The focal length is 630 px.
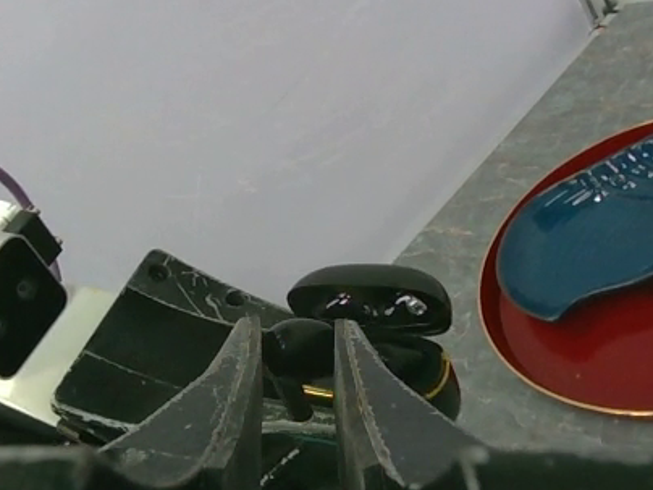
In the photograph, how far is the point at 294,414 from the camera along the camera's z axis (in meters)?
0.185

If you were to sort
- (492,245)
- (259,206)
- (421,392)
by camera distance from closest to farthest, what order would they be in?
(421,392)
(492,245)
(259,206)

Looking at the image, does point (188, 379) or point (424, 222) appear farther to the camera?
point (424, 222)

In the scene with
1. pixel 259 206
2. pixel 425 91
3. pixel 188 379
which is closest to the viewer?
pixel 188 379

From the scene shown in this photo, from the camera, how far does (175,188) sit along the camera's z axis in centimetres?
67.3

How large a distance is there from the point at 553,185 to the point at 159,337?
19.02 inches

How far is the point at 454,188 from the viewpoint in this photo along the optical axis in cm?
76.5

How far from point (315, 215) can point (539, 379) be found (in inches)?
13.51

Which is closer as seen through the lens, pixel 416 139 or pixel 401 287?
pixel 401 287

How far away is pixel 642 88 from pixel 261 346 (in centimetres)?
67.1

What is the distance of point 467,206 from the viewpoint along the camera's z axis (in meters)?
0.718

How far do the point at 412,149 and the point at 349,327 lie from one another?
26.77 inches

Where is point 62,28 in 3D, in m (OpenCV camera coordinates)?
(-0.247, -0.202, 0.582)

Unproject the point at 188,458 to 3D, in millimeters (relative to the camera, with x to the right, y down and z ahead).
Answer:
(-16, 25, 74)

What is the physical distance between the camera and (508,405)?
513 mm

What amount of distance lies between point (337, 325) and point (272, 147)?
0.587m

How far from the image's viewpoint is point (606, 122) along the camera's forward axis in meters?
0.671

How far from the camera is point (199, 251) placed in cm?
70.5

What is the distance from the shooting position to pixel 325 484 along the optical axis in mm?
206

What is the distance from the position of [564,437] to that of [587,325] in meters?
0.095

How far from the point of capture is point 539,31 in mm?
839

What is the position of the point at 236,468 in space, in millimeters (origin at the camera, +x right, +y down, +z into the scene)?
(-10, 25, 70)
